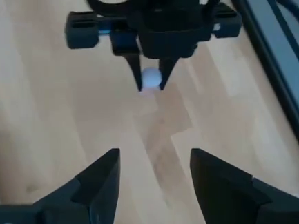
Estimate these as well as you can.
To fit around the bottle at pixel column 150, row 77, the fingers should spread 2.3 cm.
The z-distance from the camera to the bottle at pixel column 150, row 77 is 28.2 cm.
